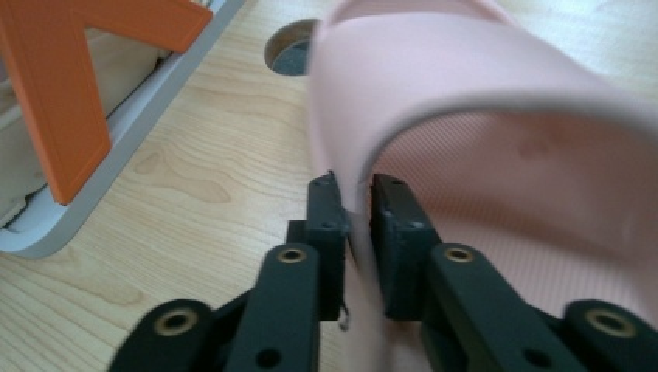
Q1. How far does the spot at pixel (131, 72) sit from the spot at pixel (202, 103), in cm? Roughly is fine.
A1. That's roughly 4 centimeters.

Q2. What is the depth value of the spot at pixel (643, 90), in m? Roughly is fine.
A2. 0.16 meters, roughly.

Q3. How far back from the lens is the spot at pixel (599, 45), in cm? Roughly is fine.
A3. 17 centimeters from the camera.

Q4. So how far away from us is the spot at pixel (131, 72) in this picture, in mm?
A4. I'd estimate 193 millimeters.

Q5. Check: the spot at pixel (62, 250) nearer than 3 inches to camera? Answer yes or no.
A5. No

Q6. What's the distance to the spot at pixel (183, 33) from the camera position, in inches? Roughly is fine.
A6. About 8 inches.

